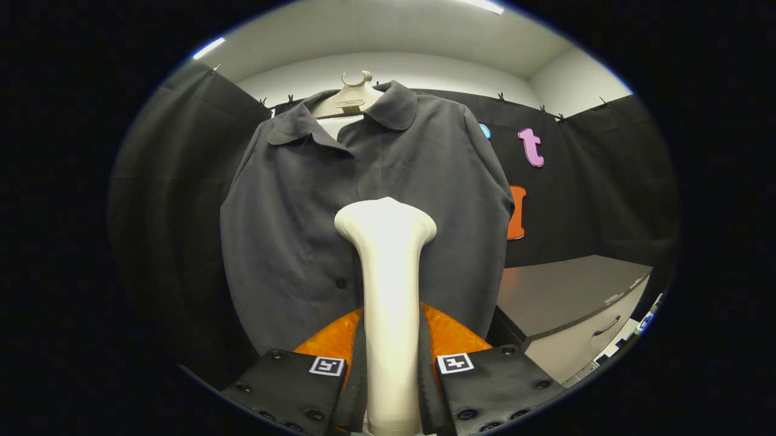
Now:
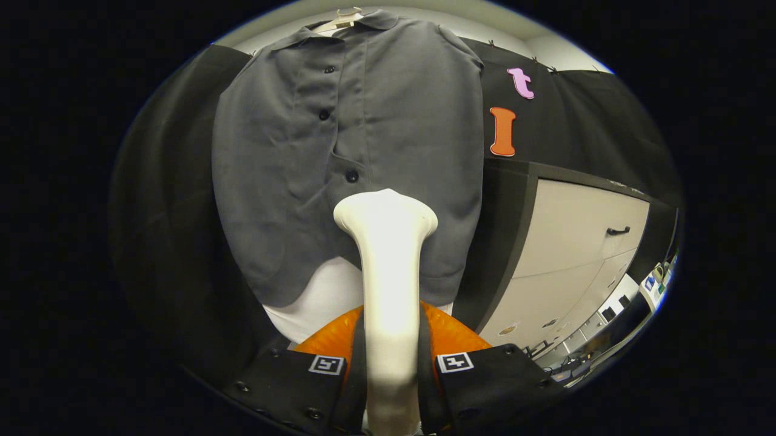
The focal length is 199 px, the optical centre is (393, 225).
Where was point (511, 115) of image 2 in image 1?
[522, 192]
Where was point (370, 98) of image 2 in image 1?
hidden
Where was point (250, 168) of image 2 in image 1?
[269, 311]
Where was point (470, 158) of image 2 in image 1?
[481, 324]
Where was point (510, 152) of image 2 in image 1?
[520, 234]
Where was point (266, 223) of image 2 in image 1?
hidden
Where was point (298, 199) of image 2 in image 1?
hidden
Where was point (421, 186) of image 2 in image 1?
hidden
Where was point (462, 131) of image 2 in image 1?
[478, 301]
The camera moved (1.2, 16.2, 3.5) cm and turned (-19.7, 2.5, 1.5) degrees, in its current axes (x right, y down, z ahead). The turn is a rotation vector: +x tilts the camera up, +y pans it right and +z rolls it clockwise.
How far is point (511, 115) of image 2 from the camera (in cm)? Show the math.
In image 1: (522, 192)
Lens distortion: too large to triangulate
Estimated depth ≈ 77.3 cm
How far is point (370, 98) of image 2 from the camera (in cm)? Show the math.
In image 1: hidden, so can't triangulate
Estimated depth ≈ 21.0 cm
